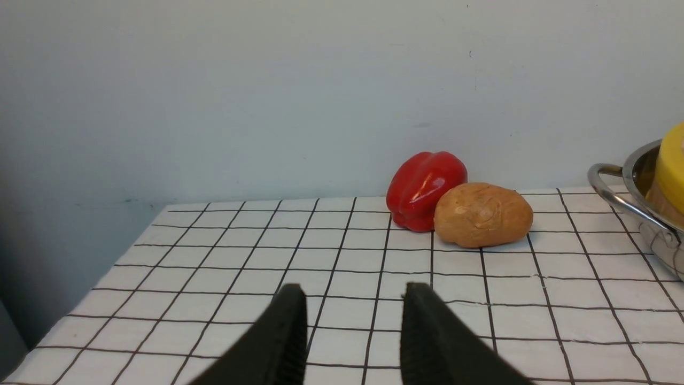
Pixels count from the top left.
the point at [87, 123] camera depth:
590 mm
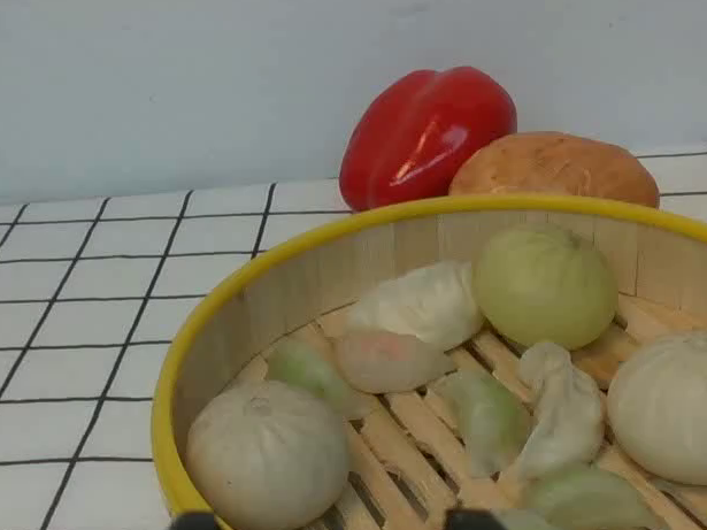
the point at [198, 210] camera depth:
556 mm
